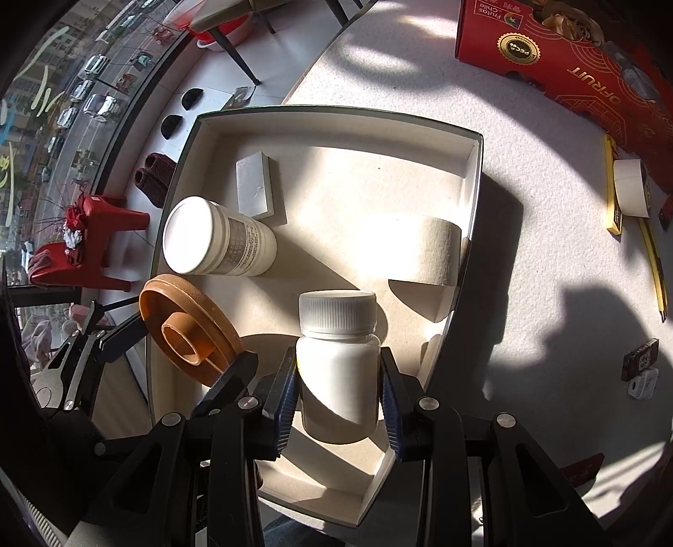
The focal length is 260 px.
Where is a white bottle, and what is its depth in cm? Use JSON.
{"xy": [336, 366], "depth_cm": 9.4}
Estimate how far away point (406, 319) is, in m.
0.157
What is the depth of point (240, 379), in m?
0.118
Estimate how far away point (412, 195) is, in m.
0.152
